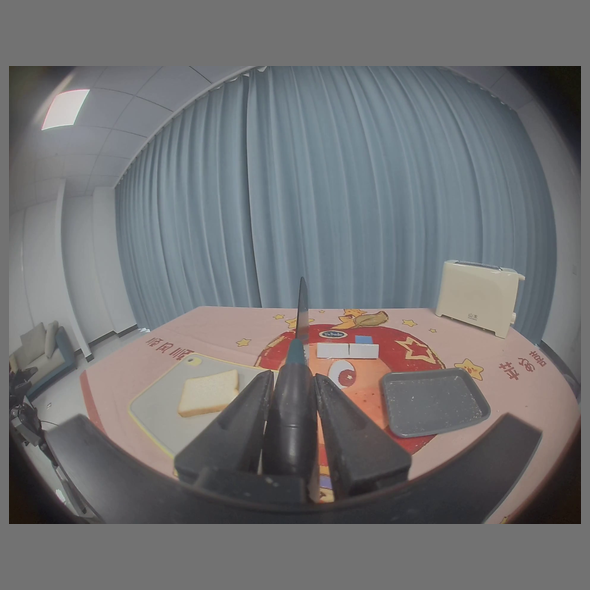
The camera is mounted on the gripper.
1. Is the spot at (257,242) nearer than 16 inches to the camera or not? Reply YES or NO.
NO
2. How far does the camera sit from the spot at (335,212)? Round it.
34 inches
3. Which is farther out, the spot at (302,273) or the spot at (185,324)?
the spot at (302,273)
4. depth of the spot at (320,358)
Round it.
11 inches
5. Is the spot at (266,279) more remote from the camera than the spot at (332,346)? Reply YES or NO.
YES
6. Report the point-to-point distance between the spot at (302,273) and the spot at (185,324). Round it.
30 inches
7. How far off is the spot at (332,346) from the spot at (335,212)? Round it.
34 inches
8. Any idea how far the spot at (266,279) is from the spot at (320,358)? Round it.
34 inches
